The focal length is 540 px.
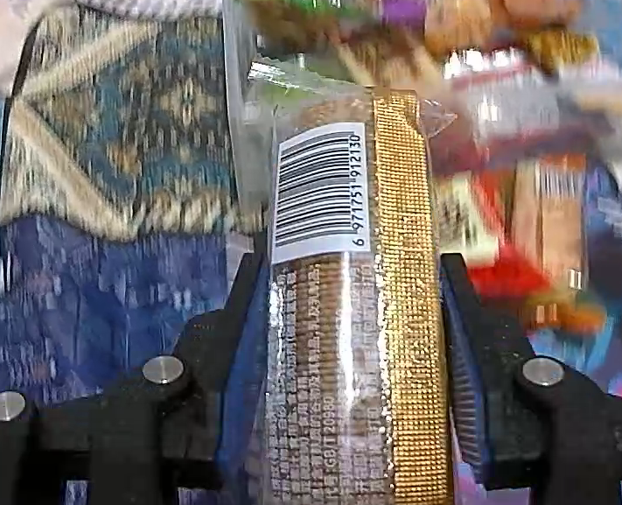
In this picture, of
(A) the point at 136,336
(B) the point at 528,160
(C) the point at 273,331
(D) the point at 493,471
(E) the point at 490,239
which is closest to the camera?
(D) the point at 493,471

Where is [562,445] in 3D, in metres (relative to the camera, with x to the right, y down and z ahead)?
(0.033, 0.029, 0.066)

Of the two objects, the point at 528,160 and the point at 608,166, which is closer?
the point at 528,160

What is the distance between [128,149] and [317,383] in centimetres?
23.3

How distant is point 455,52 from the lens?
285 mm

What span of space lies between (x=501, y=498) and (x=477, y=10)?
0.834 feet

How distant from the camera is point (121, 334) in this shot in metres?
0.226

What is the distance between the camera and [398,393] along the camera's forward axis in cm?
9.3

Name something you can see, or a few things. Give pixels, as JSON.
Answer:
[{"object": "long clear-wrapped biscuit pack", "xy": [356, 338]}]

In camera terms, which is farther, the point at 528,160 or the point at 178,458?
the point at 528,160

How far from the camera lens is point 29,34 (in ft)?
0.991

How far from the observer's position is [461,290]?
0.339ft

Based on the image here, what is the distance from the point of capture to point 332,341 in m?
0.097

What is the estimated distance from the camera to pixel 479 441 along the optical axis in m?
0.075

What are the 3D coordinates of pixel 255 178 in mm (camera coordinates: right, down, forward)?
(-26, -34, 246)

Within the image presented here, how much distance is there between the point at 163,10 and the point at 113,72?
0.067m

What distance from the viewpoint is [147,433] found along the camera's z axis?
7.2cm
